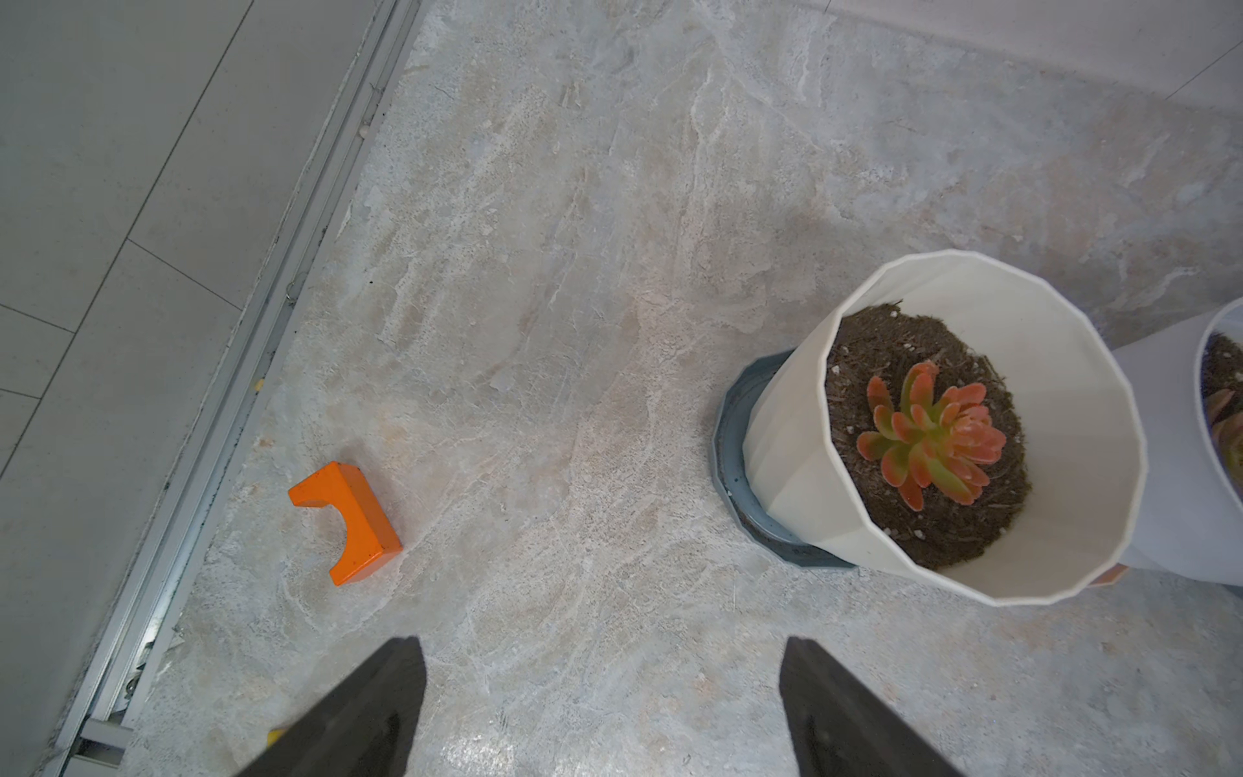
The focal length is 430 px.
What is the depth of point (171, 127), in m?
0.262
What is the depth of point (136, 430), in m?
0.276
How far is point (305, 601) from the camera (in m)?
0.260
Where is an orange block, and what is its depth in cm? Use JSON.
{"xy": [353, 517], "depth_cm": 24.6}
